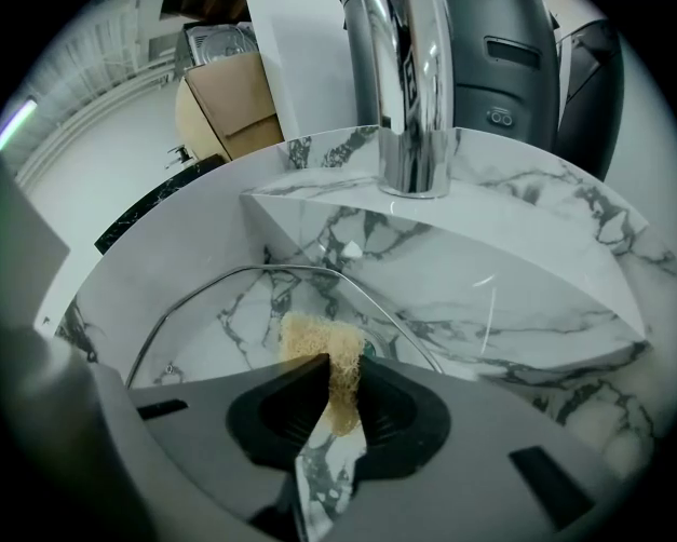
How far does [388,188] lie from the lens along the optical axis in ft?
0.32

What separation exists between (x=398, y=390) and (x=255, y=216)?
0.23m

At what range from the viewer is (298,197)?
119 mm

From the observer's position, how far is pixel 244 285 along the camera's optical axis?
23.7 centimetres

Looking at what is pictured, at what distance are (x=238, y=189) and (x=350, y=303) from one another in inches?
7.92

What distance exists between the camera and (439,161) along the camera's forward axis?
0.240 feet

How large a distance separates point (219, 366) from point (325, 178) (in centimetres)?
24.1

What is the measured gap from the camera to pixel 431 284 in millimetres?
90

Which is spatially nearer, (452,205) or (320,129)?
(452,205)

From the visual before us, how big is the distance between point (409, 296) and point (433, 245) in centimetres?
4.8

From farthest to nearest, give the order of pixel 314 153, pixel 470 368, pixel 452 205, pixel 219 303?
pixel 219 303 → pixel 314 153 → pixel 470 368 → pixel 452 205

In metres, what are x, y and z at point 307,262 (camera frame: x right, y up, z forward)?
(-0.036, 0.009, 0.184)

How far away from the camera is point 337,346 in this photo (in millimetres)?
101

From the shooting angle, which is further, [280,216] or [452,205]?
[280,216]

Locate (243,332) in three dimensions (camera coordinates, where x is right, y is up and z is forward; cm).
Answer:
(-12.3, -7.9, 18.7)

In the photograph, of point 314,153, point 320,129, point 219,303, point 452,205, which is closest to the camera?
point 452,205

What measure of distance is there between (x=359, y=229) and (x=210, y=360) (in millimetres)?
233

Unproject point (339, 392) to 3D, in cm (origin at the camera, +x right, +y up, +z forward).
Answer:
(0.1, -8.2, 9.5)

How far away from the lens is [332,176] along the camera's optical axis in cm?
14.3

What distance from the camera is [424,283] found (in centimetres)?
9.3

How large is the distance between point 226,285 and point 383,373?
0.24m

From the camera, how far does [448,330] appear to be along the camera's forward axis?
4.11 inches

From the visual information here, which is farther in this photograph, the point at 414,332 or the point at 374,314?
the point at 374,314
